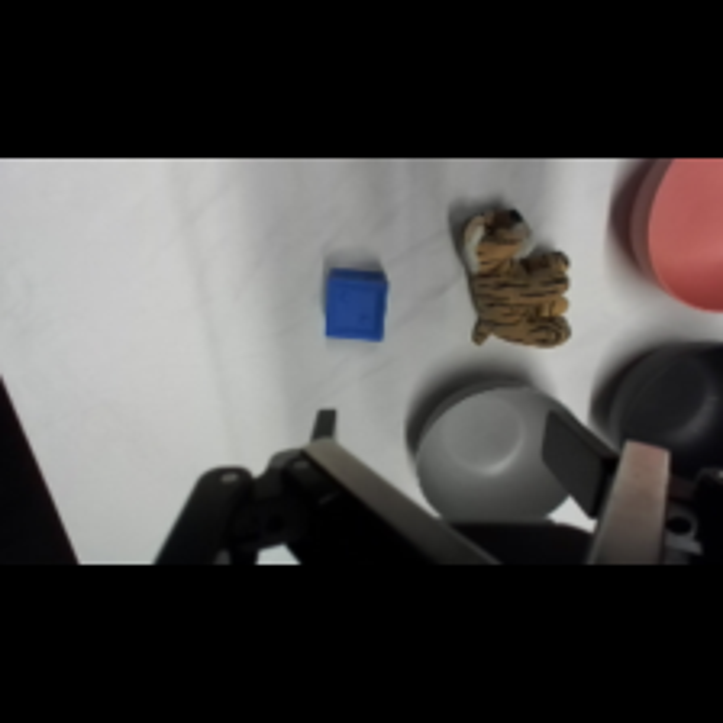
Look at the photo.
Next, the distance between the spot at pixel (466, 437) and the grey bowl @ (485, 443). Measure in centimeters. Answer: 2.6 centimeters
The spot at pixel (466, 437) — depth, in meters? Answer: 0.460 meters
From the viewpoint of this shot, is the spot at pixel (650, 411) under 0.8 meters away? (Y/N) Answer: Y
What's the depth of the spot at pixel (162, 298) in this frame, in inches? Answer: 15.9 inches
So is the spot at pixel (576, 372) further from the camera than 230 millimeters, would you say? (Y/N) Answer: Y
